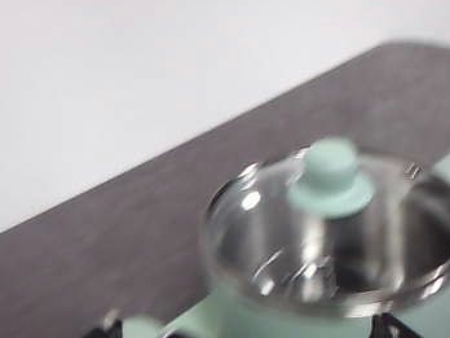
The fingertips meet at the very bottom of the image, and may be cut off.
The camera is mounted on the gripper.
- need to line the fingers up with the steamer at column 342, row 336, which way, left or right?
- right
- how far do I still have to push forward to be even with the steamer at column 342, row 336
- 14.7 centimeters
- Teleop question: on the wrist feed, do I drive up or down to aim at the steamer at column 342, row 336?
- down
